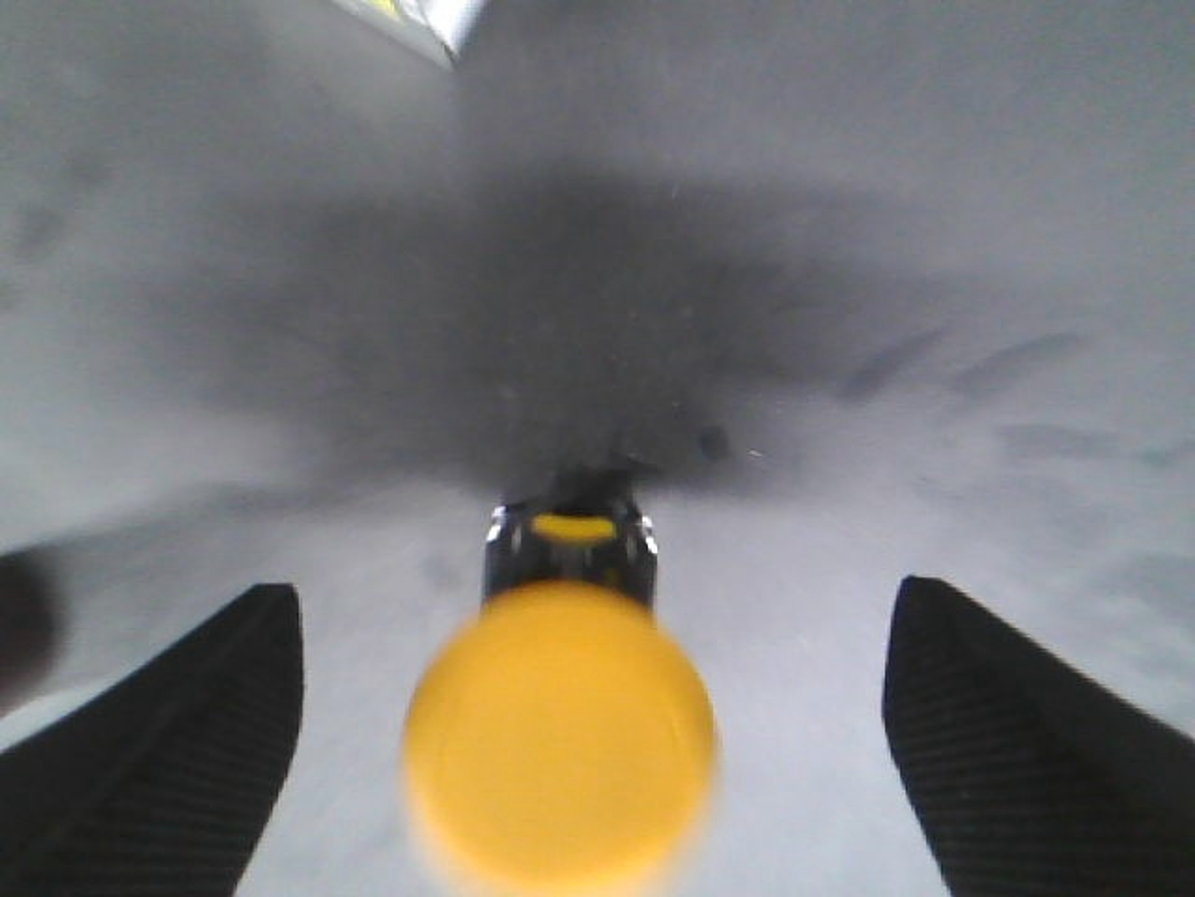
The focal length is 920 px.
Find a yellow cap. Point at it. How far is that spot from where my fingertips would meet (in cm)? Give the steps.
Where the fingertips would meet: pixel (597, 650), depth: about 12.0 cm
Yellow cap: pixel (562, 746), depth: about 10.8 cm
Forward = object depth - fingertip depth = 10.8 - 12.0 = -1.2 cm
Right of the fingertips: about -0.4 cm
Down from the fingertips: about 0.8 cm
Distance = sqrt(forward^2 + right^2 + down^2) = sqrt((-1.2)^2 + (-0.4)^2 + 0.8^2) = 1.5 cm
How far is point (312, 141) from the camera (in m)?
0.179
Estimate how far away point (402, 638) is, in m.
0.186
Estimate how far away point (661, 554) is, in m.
0.187
